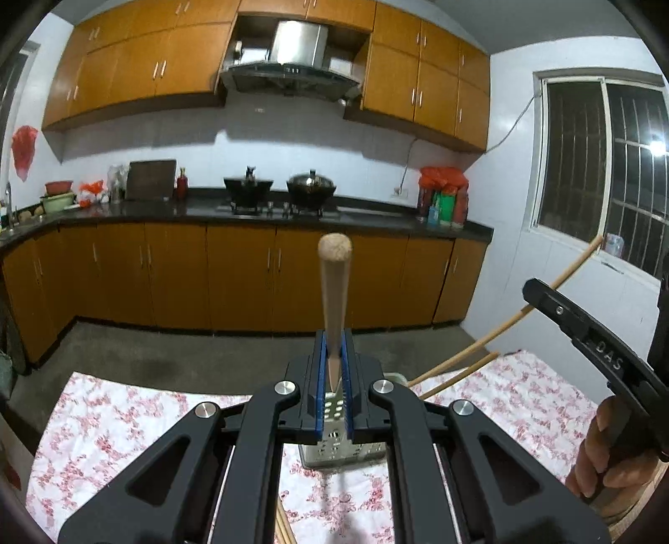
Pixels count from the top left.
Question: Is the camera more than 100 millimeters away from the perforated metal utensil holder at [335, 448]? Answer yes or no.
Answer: Yes.

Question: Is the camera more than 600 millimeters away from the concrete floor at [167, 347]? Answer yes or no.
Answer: Yes.

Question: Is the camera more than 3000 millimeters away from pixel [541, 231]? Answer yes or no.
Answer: No.

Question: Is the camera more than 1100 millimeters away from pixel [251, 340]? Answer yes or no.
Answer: Yes.

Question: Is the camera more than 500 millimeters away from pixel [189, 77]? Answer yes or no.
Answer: Yes.

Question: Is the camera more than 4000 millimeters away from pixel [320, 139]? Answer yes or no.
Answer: No.

